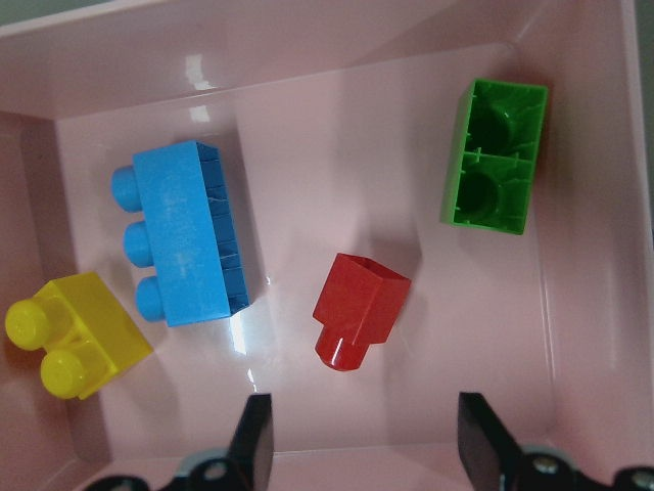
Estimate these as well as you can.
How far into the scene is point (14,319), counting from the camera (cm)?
24.2 centimeters.

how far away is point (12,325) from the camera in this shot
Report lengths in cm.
24.3 centimeters.

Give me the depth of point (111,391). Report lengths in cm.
30.4 centimeters.

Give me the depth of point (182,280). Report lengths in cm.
25.4 centimeters.

